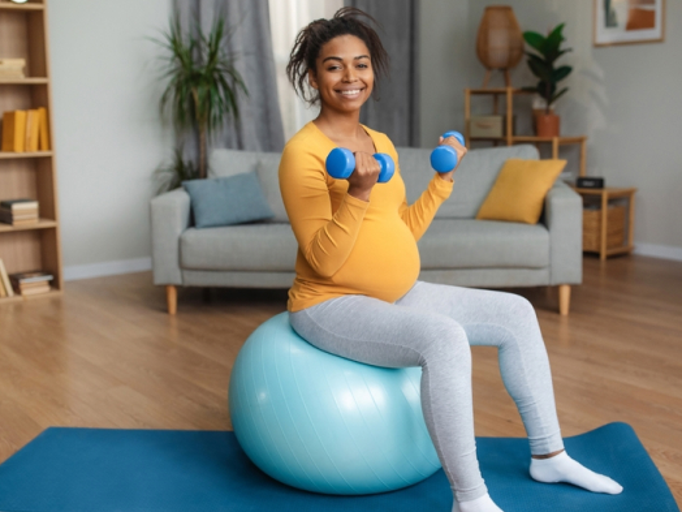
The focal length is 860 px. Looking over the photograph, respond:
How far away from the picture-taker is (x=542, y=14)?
598 cm

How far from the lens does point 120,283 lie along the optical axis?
4.88 m

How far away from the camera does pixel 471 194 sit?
14.5 ft

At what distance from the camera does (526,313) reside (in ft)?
6.64

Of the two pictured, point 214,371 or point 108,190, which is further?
point 108,190

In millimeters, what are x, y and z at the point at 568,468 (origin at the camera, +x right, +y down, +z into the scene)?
(542, 507, 2045)

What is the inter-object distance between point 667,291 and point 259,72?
2811mm

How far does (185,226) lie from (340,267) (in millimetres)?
2294

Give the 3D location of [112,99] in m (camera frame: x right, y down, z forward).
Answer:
(-1.33, -0.91, 5.04)

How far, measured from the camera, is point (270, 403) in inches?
78.7

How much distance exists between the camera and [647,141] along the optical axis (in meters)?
5.39

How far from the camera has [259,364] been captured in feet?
6.73

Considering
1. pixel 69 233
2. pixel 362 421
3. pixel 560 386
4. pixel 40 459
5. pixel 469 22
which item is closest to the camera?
pixel 362 421

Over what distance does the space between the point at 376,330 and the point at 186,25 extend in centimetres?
380

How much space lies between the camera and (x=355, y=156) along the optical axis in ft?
5.73

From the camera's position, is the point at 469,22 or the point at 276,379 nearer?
the point at 276,379

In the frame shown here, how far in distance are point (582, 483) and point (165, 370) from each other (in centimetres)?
169

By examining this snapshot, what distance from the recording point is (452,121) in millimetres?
6715

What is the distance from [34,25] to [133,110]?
0.80 metres

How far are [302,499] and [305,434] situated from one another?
0.20m

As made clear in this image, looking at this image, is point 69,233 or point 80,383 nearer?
point 80,383

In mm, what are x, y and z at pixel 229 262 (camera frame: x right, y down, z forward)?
(-518, 30, 4010)

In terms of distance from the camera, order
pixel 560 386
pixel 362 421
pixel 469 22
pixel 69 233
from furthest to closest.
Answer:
pixel 469 22 > pixel 69 233 > pixel 560 386 > pixel 362 421
